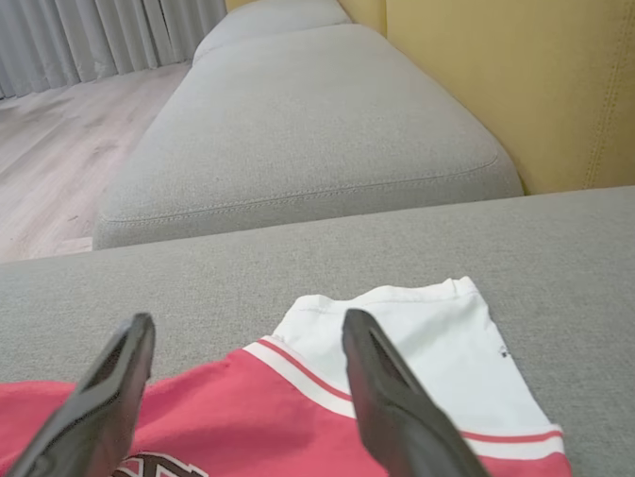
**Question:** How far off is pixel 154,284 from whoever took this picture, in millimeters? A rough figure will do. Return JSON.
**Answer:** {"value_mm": 355}

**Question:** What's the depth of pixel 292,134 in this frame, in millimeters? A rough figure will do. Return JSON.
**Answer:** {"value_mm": 666}

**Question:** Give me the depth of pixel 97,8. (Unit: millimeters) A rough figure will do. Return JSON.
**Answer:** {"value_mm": 3270}

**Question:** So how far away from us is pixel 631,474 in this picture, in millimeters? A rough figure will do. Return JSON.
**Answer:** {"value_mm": 203}

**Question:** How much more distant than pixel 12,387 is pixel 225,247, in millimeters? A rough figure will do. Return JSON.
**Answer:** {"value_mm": 189}

